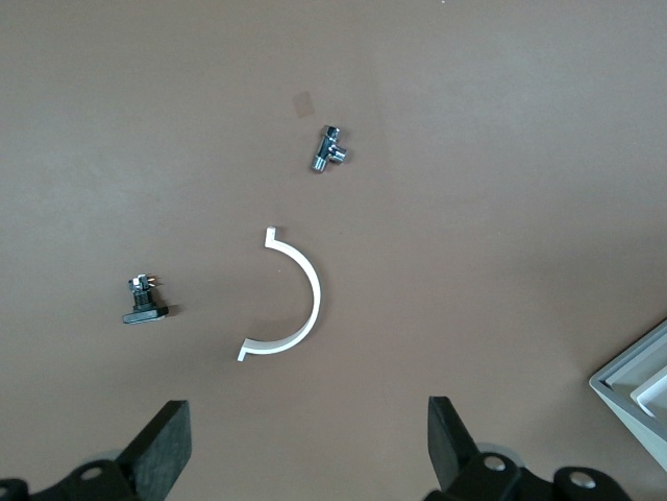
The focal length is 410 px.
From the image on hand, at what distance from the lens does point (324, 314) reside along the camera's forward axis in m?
0.576

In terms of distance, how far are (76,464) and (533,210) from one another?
0.777m

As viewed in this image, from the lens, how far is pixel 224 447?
0.614m

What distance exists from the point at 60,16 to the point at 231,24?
216 mm

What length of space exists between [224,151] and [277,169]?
74 mm

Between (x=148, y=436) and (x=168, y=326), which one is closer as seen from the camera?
(x=148, y=436)

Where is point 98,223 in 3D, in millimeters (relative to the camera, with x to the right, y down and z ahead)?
(-330, -43, 555)

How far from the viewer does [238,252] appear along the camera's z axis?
1.841 ft

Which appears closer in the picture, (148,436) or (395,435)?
(148,436)

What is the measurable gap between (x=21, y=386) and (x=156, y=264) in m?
0.287

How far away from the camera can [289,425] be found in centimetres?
60.7

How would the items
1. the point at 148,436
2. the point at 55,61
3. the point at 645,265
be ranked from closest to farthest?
the point at 148,436 < the point at 55,61 < the point at 645,265

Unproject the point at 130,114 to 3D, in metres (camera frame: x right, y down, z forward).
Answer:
(-0.272, -0.186, 0.529)

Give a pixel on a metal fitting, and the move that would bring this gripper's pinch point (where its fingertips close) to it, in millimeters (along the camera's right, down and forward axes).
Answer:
[330, 149], offset (3, -198, 358)

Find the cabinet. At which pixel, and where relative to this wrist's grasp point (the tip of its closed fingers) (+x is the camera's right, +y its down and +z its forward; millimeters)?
(636, 386), offset (415, 115, 377)

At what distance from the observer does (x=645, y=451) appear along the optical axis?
61.1cm

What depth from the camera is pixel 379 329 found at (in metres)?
0.580

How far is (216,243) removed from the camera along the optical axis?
559 millimetres

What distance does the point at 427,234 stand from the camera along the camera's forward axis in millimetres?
555
